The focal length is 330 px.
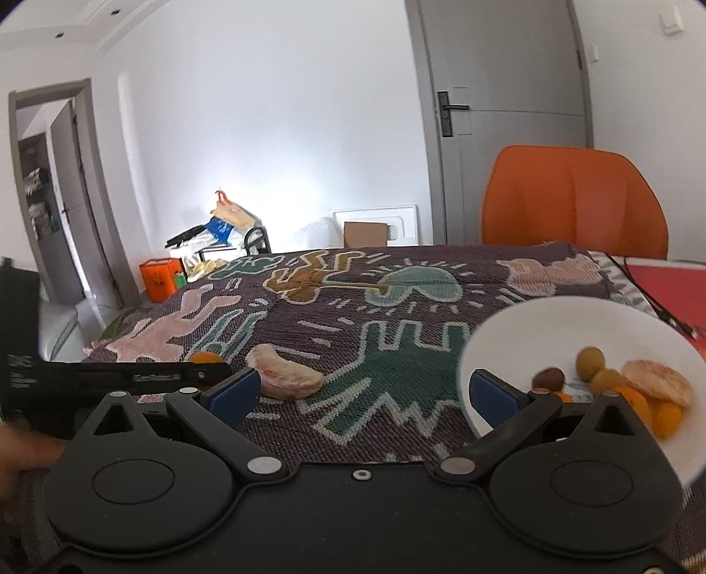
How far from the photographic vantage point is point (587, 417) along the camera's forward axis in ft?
0.215

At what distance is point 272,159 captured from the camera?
171.6cm

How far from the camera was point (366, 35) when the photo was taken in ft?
4.190

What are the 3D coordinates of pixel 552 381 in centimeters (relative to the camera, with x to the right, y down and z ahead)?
(12.8, 6.0, 19.1)

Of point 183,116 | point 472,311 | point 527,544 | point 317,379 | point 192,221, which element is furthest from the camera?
point 192,221

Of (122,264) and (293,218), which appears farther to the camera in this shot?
(122,264)

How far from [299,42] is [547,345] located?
1.849m

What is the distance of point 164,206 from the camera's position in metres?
2.060

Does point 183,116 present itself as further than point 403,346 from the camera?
Yes

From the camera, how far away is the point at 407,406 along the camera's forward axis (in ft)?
0.753

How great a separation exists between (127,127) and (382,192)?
2.098 meters

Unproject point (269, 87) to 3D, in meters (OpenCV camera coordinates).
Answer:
(-0.516, -1.138, 1.520)

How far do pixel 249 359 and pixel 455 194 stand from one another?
1.489m

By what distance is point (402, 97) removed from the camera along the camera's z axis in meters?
1.397

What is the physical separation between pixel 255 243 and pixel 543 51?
6.180 ft

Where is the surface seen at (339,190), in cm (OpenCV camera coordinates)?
(-12.2, -54.5, 170.2)

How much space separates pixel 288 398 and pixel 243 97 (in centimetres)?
191.0

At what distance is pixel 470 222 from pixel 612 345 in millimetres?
1472

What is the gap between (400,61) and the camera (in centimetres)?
130.8

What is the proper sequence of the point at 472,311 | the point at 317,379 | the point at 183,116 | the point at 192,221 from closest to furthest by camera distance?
the point at 317,379, the point at 472,311, the point at 183,116, the point at 192,221

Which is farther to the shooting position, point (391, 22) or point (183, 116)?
point (183, 116)

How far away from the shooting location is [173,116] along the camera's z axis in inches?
67.84

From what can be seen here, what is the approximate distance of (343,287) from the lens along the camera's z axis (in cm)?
42.1
